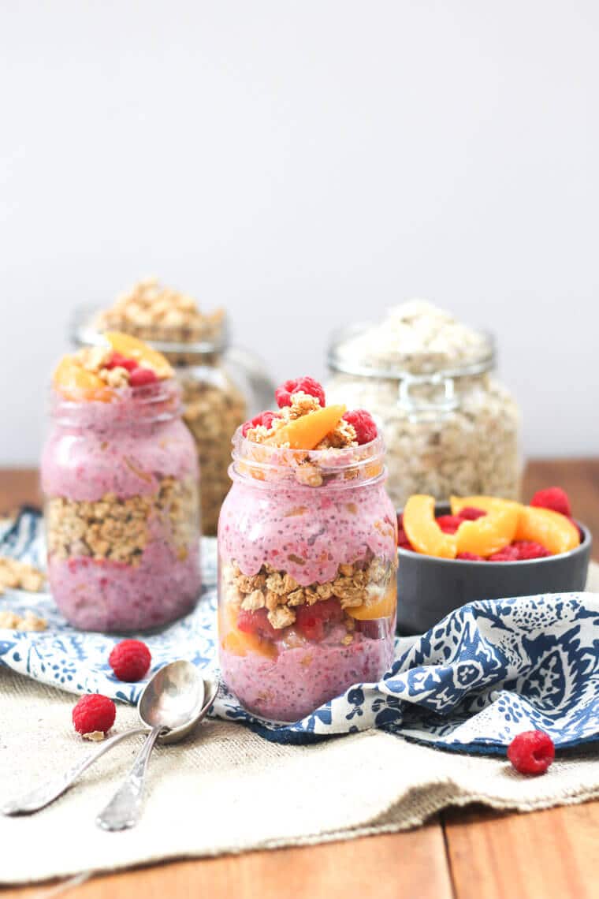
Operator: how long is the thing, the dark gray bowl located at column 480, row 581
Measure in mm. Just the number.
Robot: 96
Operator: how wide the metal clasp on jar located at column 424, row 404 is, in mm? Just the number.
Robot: 34
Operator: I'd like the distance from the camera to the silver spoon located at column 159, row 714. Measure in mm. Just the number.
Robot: 791
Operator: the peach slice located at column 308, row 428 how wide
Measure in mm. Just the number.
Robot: 15
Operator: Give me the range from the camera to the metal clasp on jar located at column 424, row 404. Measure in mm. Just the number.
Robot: 980
